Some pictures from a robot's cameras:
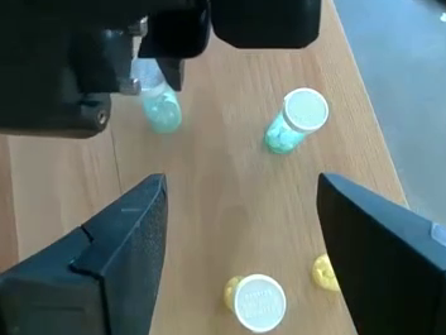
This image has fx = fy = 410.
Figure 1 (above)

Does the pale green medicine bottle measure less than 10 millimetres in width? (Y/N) N
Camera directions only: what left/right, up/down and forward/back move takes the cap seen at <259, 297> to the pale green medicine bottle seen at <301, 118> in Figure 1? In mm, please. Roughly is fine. Right by 28 millimetres, up by 90 millimetres, forward by 34 millimetres
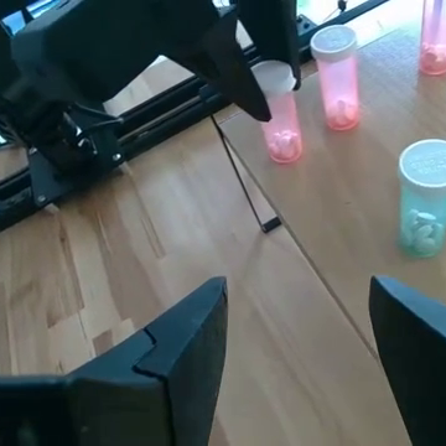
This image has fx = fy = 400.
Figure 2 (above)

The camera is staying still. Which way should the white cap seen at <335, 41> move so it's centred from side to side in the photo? Left
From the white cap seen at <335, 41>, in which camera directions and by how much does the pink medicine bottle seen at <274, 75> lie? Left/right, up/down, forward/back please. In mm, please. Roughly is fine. Left by 35 millimetres, down by 19 millimetres, forward by 2 millimetres
